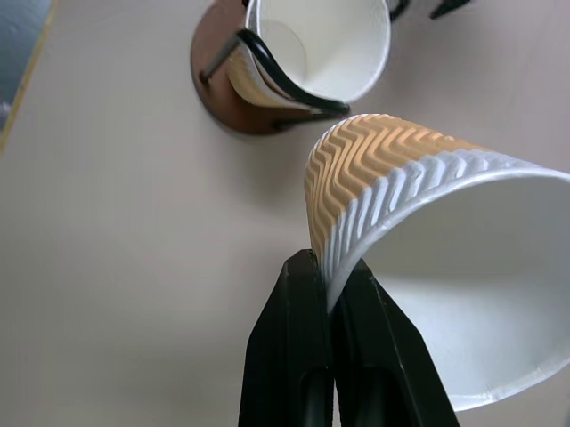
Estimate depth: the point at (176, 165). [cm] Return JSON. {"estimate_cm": 27.9}
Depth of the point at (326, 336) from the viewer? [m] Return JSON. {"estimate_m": 0.062}
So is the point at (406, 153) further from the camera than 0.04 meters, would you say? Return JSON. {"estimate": true}
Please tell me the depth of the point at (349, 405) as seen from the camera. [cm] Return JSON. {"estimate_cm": 6.4}
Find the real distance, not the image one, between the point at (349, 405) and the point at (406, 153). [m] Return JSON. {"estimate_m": 0.055}
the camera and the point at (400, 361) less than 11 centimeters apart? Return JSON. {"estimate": true}
